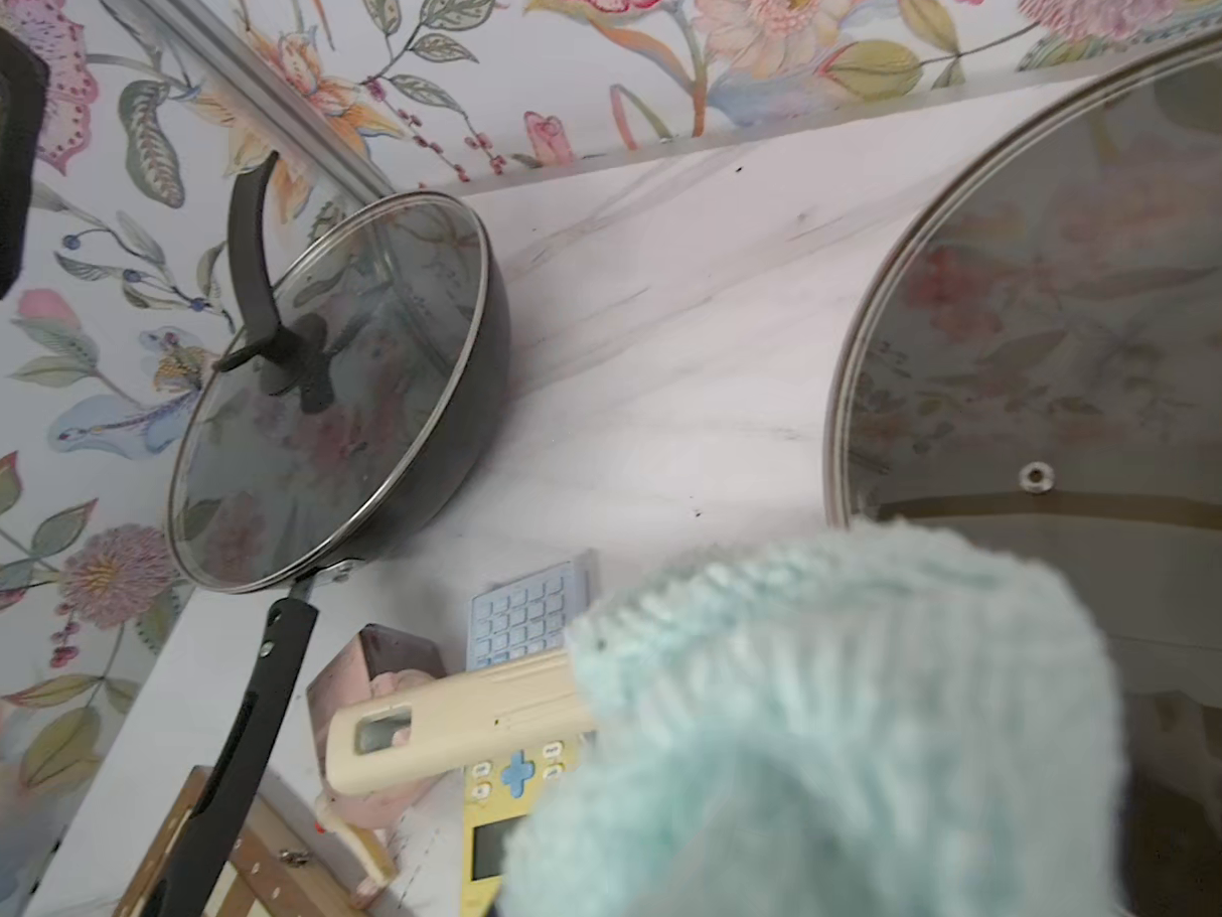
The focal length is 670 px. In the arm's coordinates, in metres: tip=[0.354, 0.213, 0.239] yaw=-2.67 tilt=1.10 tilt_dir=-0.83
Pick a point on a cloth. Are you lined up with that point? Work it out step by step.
Cloth: pixel (807, 879)
Spot straight below the gripper: (949, 881)
Gap right in the image ≈ 0.022 m, after correcting for the viewing angle (in raw pixels, the point is left of the landing spot)
Gap up in the image ≈ -0.007 m
Image right, in the arm's axes = (cos(yaw), sin(yaw)) = (cos(-2.67), sin(-2.67)) = (-0.891, -0.454)
Image up, in the arm's axes = (-sin(yaw), cos(yaw)) = (0.454, -0.891)
Move = gap right · image right + gap up · image up = 0.022 · (-0.891, -0.454) + (-0.007) · (0.454, -0.891) = (-0.023, -0.004) m
Target = tip + move = (0.354, 0.213) + (-0.023, -0.004) = (0.331, 0.209) m
Distance to move = √((-0.023)² + (-0.004)²) = 0.023 m
Lined up (within 0.02 m)? 0.023 ≥ 0.02, so no
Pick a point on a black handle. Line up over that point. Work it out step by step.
Black handle: pixel (170, 912)
Spot straight below the gripper: (949, 881)
Gap right in the image ≈ -0.297 m
Gap up in the image ≈ -0.014 m
Image right, in the arm's axes = (cos(yaw), sin(yaw)) = (cos(-2.67), sin(-2.67)) = (-0.891, -0.454)
Image up, in the arm's axes = (-sin(yaw), cos(yaw)) = (0.454, -0.891)
Move = gap right · image right + gap up · image up = -0.297 · (-0.891, -0.454) + (-0.014) · (0.454, -0.891) = (0.258, 0.147) m
Target = tip + move = (0.354, 0.213) + (0.258, 0.147) = (0.612, 0.360) m
Distance to move = √(0.258² + 0.147²) = 0.297 m
Lined up before moving (within 0.02 m)? 0.297 ≥ 0.02, so no
